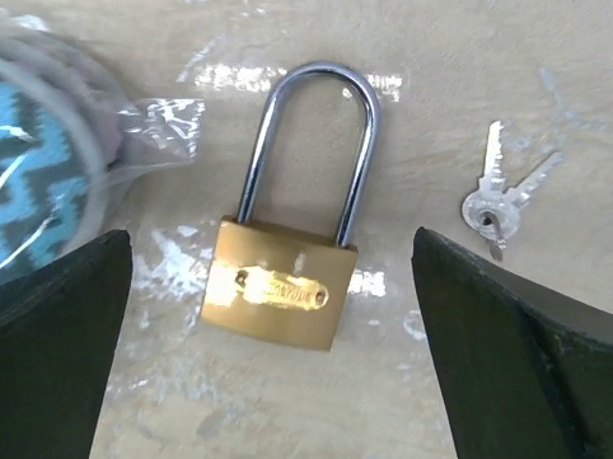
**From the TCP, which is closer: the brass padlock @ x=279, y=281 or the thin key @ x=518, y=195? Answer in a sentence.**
Comparing distances from the fingertips to the brass padlock @ x=279, y=281 and to the thin key @ x=518, y=195, the shorter one belongs to the brass padlock.

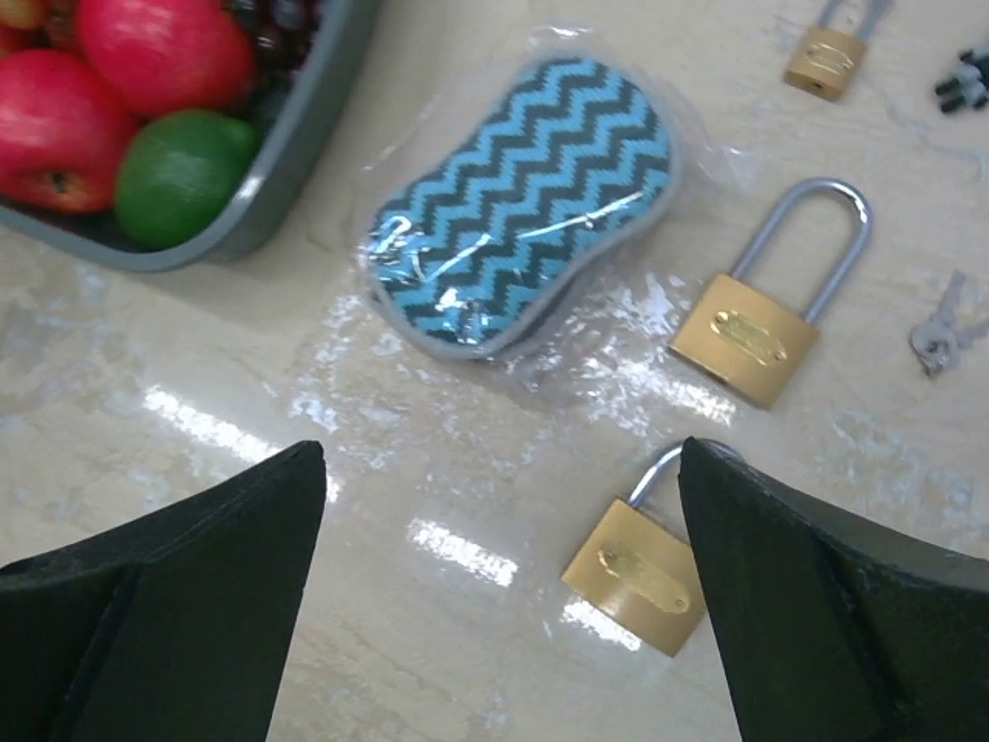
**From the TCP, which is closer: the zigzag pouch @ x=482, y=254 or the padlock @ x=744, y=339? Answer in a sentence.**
Comparing distances from the fingertips to the zigzag pouch and to the padlock @ x=744, y=339, the shorter one belongs to the zigzag pouch.

